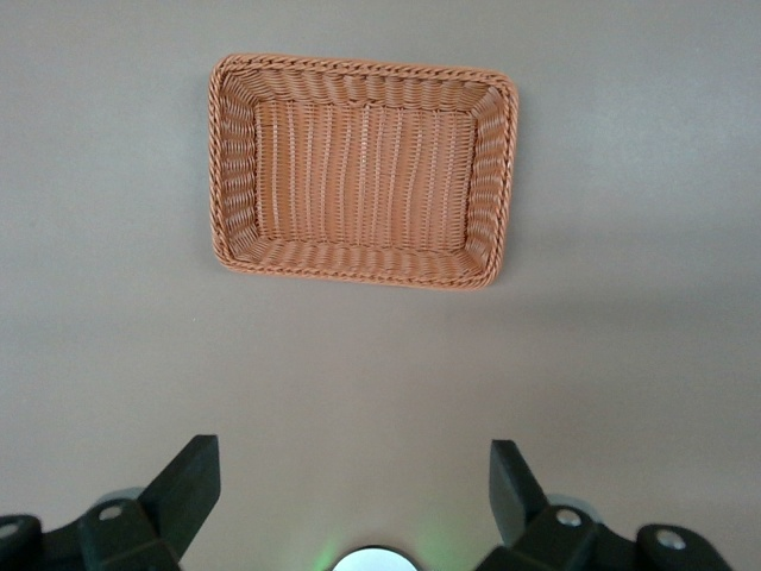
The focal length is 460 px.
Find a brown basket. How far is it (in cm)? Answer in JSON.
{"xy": [360, 171], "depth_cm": 58.4}
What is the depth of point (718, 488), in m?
0.669
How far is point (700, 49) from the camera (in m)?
0.543
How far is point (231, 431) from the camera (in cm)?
67.8
